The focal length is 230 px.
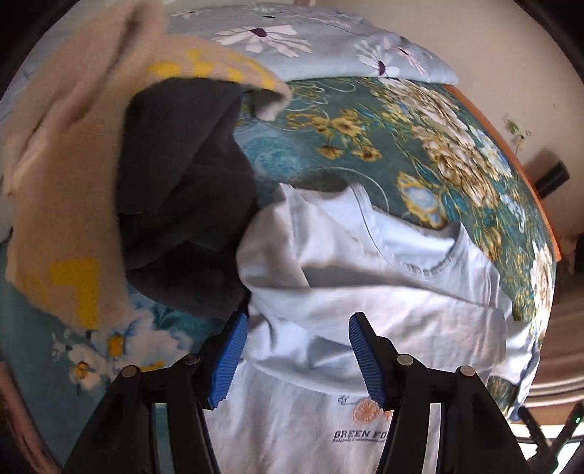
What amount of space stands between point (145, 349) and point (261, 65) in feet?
1.035

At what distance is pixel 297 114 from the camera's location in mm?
271

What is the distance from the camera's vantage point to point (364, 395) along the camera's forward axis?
0.536 feet

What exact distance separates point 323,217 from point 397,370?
0.140 metres

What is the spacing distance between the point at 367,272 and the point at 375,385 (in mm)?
135

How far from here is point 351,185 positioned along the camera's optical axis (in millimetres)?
215

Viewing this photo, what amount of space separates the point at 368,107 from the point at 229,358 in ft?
1.346

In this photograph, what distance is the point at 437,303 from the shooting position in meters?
0.208

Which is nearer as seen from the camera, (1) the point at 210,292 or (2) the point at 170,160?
(2) the point at 170,160

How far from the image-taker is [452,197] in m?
0.279

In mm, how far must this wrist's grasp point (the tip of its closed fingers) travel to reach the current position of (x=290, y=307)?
12

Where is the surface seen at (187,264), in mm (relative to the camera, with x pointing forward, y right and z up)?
(151, -79, -6)

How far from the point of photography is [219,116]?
147 millimetres

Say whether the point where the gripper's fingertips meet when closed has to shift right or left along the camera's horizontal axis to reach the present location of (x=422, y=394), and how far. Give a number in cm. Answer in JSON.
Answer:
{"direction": "right", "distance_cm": 4.1}

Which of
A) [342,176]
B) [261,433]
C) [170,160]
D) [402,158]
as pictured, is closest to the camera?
[170,160]

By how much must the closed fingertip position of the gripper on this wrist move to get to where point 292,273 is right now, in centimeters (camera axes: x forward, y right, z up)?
(1.4, -0.2, 2.4)

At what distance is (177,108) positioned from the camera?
11.6cm

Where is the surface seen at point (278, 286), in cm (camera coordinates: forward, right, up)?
(14.2, -1.1, -1.9)

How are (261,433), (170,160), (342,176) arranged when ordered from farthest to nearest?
(342,176)
(261,433)
(170,160)

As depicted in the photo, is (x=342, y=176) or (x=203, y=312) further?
(x=342, y=176)

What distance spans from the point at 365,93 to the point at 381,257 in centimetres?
33.4

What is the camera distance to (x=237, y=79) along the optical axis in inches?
5.99

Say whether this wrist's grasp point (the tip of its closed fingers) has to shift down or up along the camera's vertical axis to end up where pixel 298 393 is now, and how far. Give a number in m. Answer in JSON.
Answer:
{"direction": "down", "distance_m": 0.077}

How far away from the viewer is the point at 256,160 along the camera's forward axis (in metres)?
0.230

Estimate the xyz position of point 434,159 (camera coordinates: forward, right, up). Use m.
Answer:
(0.301, 0.236, 0.165)

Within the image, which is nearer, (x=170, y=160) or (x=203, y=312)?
(x=170, y=160)

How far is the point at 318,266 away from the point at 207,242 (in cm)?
8.5
